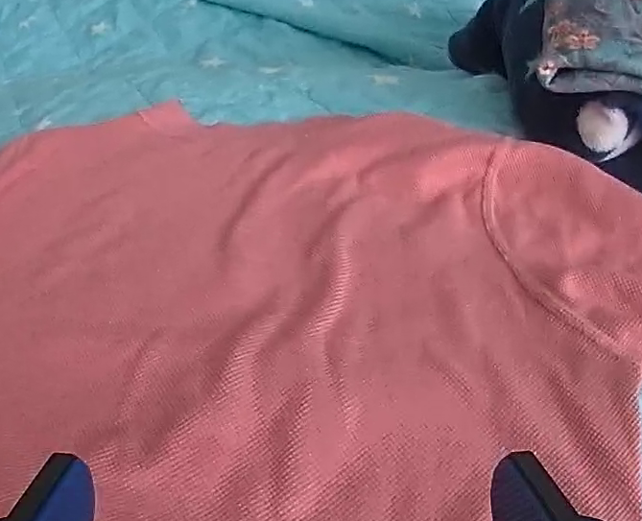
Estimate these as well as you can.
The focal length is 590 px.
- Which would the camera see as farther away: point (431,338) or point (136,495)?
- Point (431,338).
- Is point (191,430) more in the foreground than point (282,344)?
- Yes.
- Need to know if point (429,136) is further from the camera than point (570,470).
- Yes.
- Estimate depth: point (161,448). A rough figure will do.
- Roughly 18 cm.
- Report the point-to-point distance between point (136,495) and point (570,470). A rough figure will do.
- Roughly 14 cm.
